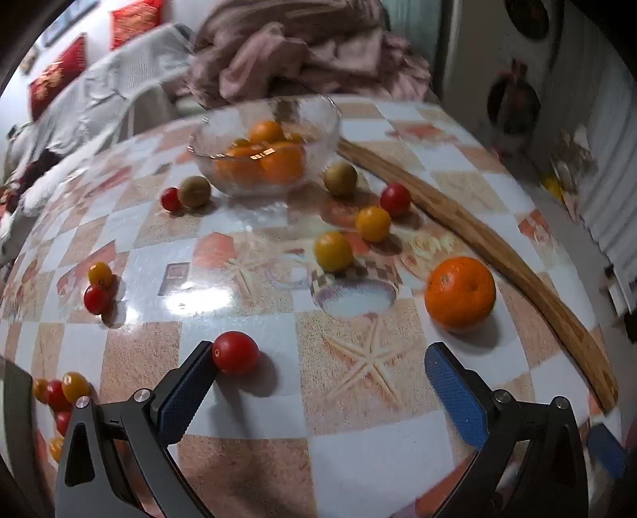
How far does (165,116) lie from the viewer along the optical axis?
609 mm

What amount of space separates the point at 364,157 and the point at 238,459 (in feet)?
0.761

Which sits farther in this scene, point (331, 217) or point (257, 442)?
point (331, 217)

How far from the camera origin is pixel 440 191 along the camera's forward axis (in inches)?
7.38

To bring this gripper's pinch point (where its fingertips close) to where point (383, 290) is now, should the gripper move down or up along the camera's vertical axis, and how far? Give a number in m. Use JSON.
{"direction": "up", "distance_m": 0.025}

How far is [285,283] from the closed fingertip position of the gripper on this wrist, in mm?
35

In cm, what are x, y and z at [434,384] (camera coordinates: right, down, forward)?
(5.1, 5.1, 9.4)

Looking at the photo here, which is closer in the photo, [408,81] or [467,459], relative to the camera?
[467,459]

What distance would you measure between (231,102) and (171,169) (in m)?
0.601

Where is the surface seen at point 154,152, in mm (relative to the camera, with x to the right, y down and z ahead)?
(-236, -170, 259)

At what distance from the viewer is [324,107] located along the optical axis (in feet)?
0.603

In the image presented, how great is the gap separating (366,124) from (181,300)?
276 mm

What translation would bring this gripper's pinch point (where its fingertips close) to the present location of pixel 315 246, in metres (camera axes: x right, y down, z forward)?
(-0.003, -0.049, 0.006)

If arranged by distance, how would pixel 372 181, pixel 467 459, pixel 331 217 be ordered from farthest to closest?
pixel 372 181
pixel 331 217
pixel 467 459

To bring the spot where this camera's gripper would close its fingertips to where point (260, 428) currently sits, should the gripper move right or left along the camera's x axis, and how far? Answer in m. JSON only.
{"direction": "left", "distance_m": 0.027}

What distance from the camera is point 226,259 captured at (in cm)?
14.7

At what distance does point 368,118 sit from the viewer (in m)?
0.273

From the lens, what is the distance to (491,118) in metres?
1.107

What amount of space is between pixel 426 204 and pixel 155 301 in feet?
0.641

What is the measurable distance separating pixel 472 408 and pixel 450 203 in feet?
0.479

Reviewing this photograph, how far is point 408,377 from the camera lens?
0.106 meters

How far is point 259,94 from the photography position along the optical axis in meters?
0.597

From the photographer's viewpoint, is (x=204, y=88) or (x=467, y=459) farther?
(x=204, y=88)

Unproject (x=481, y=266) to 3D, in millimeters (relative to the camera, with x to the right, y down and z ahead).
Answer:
(79, -3, 103)

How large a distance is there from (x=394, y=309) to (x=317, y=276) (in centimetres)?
4.7

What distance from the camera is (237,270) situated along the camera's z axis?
142 millimetres

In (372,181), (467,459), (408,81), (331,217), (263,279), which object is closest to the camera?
(467,459)
